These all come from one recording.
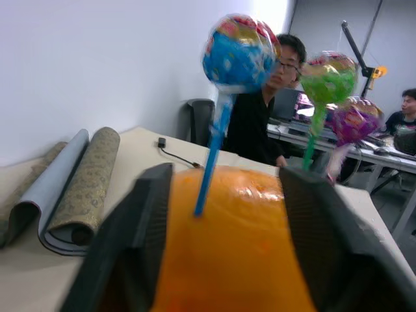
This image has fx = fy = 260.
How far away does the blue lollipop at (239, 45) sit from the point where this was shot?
10.1 cm
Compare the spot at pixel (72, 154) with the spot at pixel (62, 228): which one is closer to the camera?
The spot at pixel (62, 228)
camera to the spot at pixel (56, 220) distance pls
34.3 cm
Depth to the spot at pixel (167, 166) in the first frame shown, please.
9.9 cm
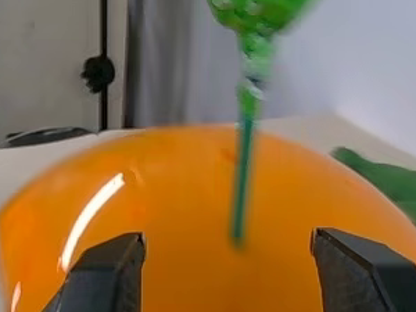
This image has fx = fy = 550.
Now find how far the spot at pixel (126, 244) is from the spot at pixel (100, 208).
8.0 cm
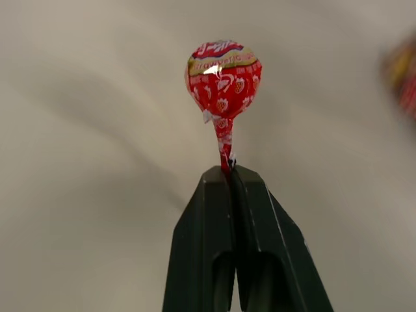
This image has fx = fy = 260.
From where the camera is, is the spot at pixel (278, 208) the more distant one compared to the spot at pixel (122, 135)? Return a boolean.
False
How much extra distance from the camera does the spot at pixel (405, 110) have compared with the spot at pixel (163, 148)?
7.3 cm
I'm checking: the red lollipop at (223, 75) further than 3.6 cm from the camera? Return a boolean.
True
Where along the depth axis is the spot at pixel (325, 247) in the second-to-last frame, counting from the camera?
9.5 cm
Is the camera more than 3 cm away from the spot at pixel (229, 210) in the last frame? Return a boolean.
True
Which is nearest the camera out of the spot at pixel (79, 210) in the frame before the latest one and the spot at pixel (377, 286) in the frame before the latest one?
The spot at pixel (377, 286) in the frame before the latest one
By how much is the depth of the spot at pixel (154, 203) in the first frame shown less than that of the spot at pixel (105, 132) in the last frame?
4.9 cm
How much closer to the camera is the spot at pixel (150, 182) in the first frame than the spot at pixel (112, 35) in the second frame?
91.9 cm
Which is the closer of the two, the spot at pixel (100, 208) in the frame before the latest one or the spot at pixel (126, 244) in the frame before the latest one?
The spot at pixel (126, 244) in the frame before the latest one
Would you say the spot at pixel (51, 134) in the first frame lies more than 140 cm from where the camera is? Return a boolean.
False
